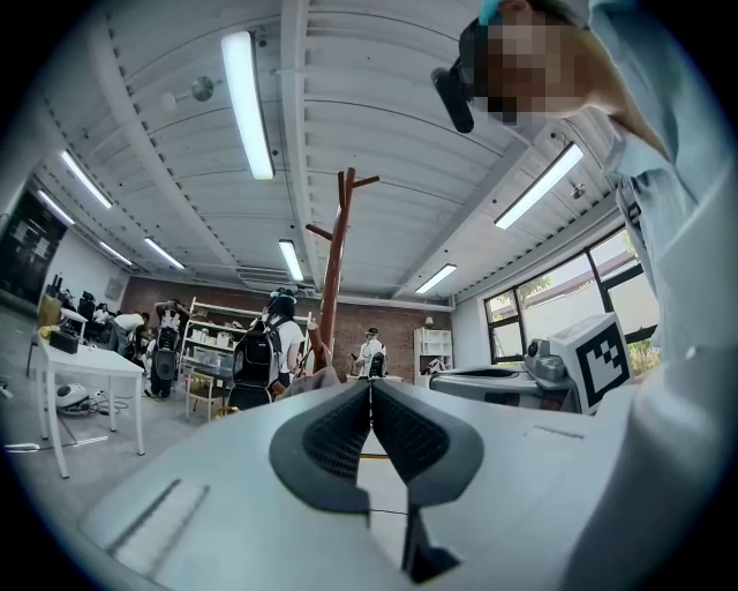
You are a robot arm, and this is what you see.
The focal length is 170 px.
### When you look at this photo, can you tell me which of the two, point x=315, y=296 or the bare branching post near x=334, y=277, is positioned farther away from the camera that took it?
point x=315, y=296

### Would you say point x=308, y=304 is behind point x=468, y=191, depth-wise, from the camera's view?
yes

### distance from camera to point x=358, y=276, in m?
3.81 m

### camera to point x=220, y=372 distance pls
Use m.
2.28 m

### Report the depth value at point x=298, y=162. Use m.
1.30 m

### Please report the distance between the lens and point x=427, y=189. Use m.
1.74 m

